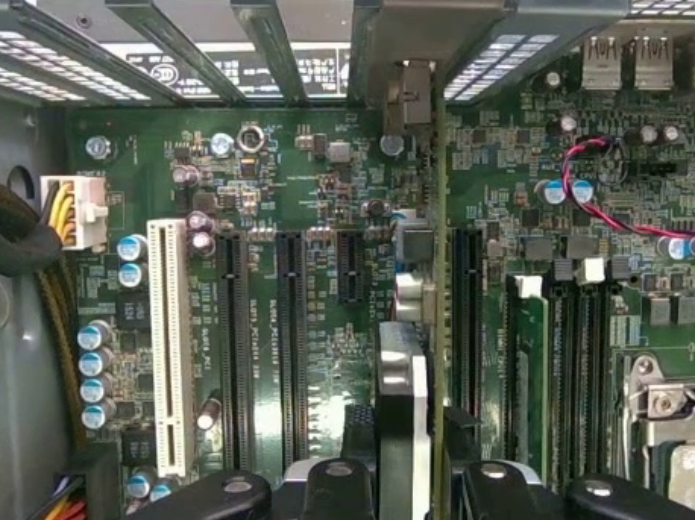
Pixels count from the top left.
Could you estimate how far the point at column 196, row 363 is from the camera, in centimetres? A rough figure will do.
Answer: It's 21cm away.
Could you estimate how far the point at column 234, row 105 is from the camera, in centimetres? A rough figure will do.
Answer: It's 20cm away.
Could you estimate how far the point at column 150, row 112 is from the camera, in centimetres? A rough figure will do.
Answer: It's 20cm away.
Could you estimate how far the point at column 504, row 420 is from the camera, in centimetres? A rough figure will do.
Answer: It's 22cm away.
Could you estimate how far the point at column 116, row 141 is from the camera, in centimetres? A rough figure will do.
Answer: It's 21cm away.
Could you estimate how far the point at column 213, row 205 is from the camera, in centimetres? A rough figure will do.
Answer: It's 21cm away.
